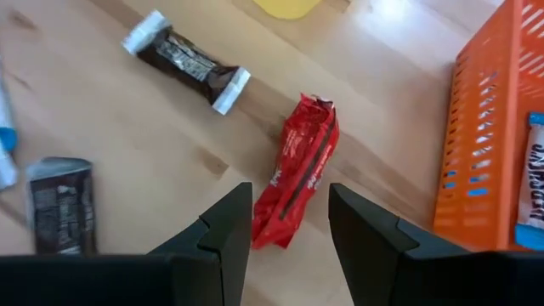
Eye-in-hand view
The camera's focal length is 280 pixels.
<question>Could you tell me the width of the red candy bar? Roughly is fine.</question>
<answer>1 inch</answer>
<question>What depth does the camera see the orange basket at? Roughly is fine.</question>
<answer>5 inches</answer>
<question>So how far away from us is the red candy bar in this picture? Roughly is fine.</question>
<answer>5 inches</answer>
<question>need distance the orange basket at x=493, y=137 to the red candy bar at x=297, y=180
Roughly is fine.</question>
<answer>4 inches</answer>
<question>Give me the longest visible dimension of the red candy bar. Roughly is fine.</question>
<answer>3 inches</answer>
